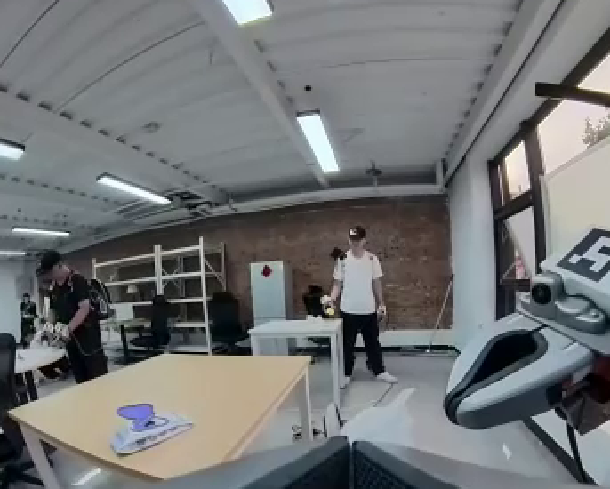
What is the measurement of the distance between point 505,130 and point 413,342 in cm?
328.0

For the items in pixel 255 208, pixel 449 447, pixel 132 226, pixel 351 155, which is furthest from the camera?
pixel 132 226

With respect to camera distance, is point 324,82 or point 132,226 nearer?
point 324,82

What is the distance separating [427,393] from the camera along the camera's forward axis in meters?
2.275

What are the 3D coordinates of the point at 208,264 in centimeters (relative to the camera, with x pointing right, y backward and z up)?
(-176.3, -489.1, -31.8)

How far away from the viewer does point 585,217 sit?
1401 millimetres

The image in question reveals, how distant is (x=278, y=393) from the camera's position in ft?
2.919

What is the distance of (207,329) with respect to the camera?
4254mm

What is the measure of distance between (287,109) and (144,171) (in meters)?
2.172

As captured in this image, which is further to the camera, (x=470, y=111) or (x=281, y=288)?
(x=281, y=288)

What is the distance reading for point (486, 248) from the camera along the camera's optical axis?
2.830m

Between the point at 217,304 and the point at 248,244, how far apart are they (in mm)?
1247

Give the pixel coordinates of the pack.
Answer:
(150, 427)

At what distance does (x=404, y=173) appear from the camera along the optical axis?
14.114ft

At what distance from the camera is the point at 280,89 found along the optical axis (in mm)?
2399

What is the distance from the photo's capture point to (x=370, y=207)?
446.7 cm

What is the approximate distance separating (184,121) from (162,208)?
2565mm

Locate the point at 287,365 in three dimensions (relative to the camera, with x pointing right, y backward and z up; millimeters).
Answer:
(-101, -1243, -594)
